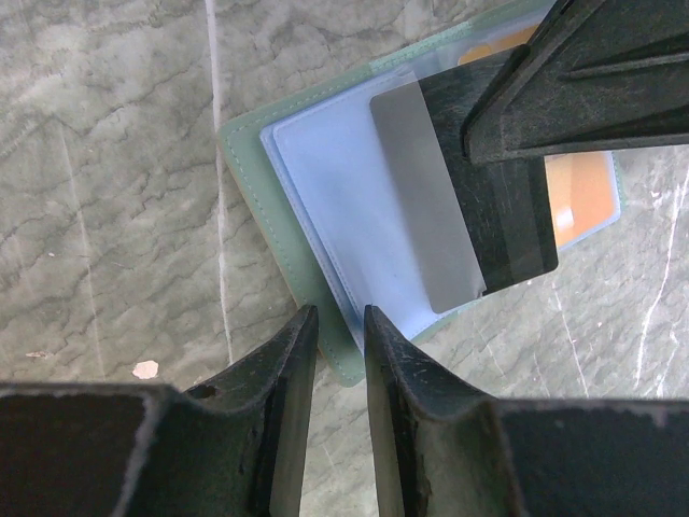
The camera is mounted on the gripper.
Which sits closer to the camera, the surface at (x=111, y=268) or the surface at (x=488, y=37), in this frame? surface at (x=111, y=268)
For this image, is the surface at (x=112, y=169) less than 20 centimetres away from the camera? Yes.
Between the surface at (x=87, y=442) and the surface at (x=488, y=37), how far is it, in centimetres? 17.4
